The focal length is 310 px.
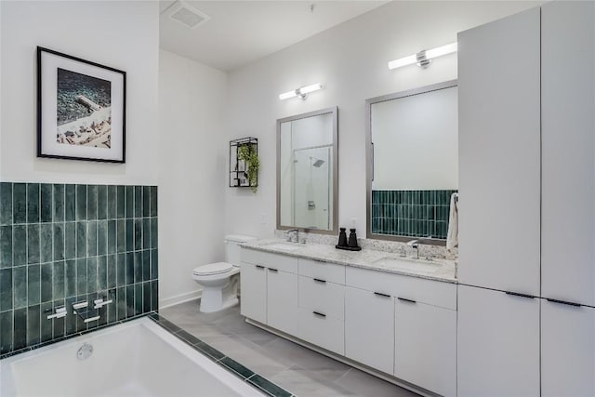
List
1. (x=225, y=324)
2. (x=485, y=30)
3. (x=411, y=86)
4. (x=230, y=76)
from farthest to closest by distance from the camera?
(x=230, y=76)
(x=225, y=324)
(x=411, y=86)
(x=485, y=30)

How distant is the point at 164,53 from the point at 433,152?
304cm

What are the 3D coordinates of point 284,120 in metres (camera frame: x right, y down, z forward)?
(-0.14, -0.86, 3.38)

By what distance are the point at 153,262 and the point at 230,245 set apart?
1702 mm

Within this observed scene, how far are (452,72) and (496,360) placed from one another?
1909 millimetres

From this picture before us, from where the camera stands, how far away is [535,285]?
61.0 inches

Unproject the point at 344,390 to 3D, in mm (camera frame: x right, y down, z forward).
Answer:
(309, 1259, 2020)

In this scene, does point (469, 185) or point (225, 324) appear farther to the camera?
point (225, 324)

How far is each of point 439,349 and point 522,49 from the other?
1719mm

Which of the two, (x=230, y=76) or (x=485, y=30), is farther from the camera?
(x=230, y=76)

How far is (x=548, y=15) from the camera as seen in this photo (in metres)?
1.52

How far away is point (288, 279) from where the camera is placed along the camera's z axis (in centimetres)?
264

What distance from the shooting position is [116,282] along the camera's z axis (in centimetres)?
192

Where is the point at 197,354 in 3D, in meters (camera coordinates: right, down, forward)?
(-0.52, 0.81, 1.59)

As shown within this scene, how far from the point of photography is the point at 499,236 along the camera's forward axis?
165 cm

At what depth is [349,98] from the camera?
2861mm

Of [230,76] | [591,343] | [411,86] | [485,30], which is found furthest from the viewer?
[230,76]

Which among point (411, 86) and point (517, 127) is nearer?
point (517, 127)

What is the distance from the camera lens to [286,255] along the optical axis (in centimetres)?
265

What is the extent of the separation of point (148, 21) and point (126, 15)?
13cm

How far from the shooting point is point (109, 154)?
187 centimetres

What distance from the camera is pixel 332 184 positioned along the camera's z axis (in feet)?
9.78

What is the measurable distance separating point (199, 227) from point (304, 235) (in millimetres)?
1439
